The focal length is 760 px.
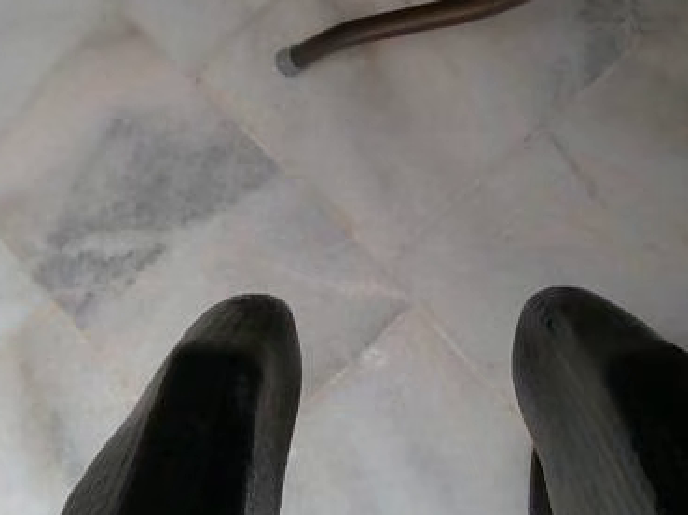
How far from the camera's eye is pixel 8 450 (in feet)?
2.403

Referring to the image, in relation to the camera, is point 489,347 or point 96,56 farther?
point 96,56

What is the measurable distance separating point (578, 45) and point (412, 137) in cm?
17.6

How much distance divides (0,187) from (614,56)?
61.9 centimetres

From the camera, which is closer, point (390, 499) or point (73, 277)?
point (390, 499)

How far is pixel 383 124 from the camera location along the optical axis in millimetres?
729

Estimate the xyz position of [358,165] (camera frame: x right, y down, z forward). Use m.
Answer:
(0.015, -0.088, 0.725)

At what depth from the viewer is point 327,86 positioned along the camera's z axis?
747mm

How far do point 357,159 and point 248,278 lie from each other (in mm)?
152

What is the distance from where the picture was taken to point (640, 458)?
6.4cm

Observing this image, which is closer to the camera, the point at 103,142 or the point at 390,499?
the point at 390,499

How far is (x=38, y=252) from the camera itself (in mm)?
764

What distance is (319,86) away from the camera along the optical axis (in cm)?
74.9

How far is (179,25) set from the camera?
79.4cm

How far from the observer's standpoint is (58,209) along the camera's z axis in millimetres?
770

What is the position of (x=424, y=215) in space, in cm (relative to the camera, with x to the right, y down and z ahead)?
(7.4, -3.9, 70.5)

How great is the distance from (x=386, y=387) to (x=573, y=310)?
1.973ft

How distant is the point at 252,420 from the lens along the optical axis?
69 millimetres

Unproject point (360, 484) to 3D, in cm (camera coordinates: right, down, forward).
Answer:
(1.5, 19.9, 66.9)

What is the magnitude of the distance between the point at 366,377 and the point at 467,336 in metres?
0.097

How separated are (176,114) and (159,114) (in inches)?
0.71
